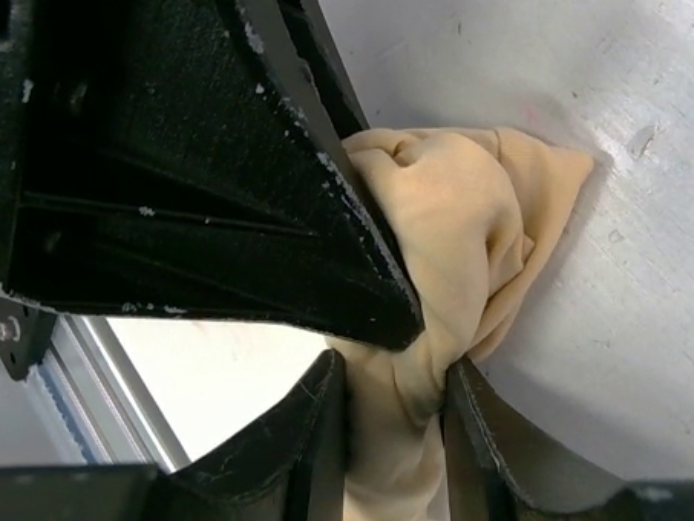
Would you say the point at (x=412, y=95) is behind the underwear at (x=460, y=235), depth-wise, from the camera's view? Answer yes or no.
yes
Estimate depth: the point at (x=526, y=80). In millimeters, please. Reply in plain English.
The point at (x=526, y=80) lies at roughly 127 millimeters from the camera.
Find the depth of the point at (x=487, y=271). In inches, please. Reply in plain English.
The camera is separated from the point at (x=487, y=271) by 4.8 inches.
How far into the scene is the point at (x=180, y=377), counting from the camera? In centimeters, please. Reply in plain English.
From where the picture was taken, the point at (x=180, y=377) is about 24.6 centimeters away.
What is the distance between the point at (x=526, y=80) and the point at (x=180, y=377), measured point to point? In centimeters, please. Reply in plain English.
Straight-line distance, the point at (x=526, y=80) to the point at (x=180, y=377): 18.0 centimeters.
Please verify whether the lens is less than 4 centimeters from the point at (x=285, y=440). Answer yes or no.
no
